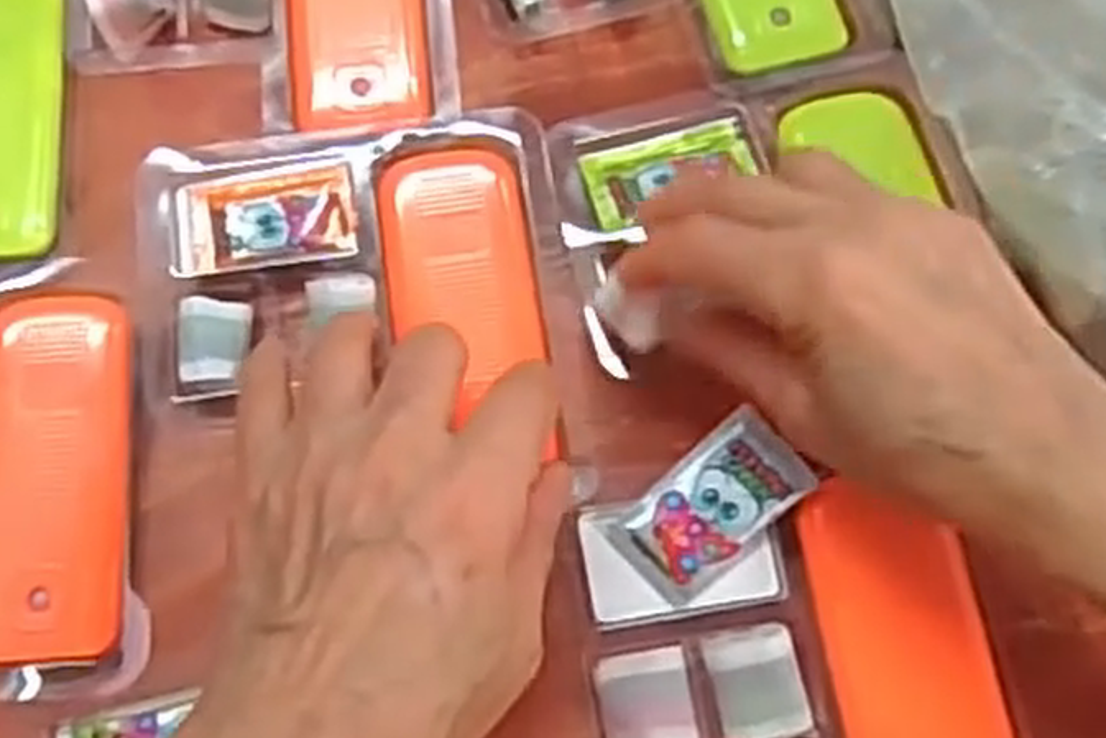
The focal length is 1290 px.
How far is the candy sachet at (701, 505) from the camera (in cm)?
36.3
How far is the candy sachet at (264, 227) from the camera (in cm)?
40.4
